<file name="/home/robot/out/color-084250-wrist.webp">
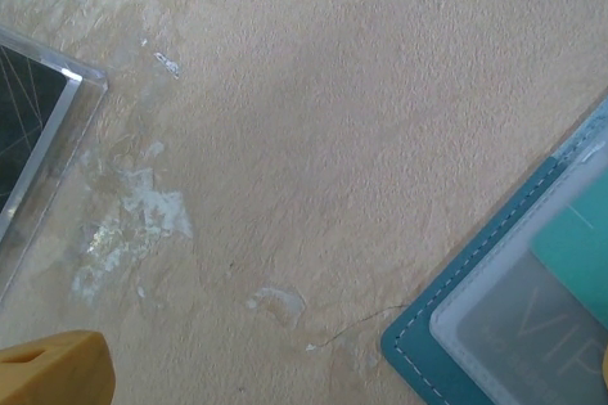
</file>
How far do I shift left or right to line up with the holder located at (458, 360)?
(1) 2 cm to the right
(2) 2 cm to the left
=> 1
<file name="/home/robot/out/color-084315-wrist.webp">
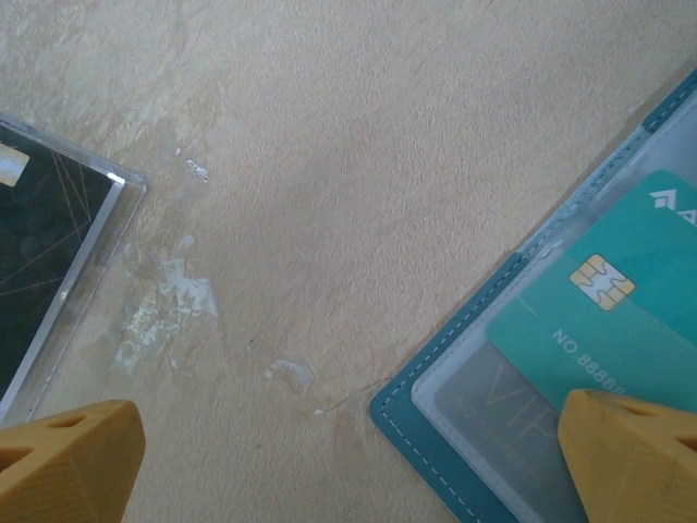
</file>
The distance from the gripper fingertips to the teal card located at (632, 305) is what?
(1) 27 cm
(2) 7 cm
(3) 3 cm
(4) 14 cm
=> 2
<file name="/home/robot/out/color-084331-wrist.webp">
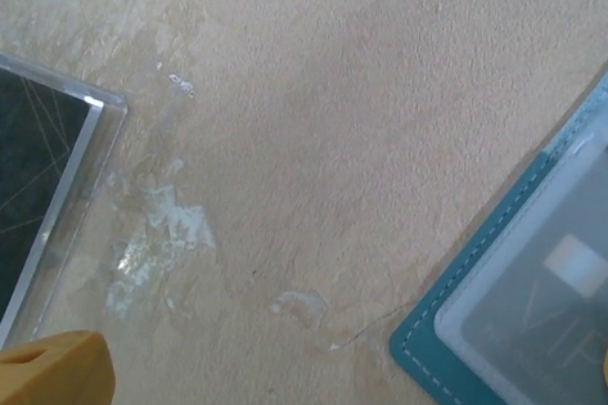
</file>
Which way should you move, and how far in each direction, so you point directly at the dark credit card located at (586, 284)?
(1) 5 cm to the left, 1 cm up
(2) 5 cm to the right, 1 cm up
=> 2
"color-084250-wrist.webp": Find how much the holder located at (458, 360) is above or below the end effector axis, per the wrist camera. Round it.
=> 1 cm down.
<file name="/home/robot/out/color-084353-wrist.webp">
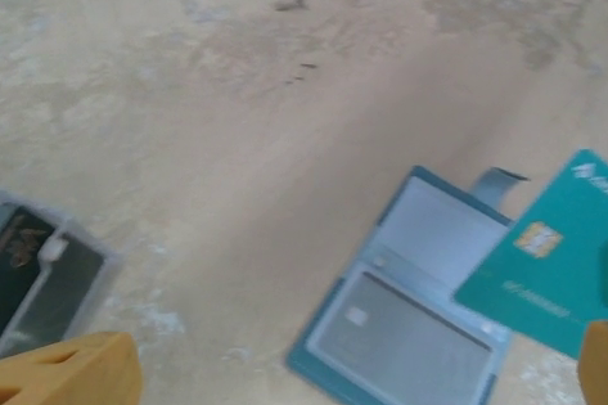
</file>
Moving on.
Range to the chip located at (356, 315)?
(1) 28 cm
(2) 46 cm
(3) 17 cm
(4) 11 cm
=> 1
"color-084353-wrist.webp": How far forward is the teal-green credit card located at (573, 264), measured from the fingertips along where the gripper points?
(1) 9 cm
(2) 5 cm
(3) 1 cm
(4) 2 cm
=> 2
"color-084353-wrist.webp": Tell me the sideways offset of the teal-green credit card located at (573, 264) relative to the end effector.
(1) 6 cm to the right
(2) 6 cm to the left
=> 1
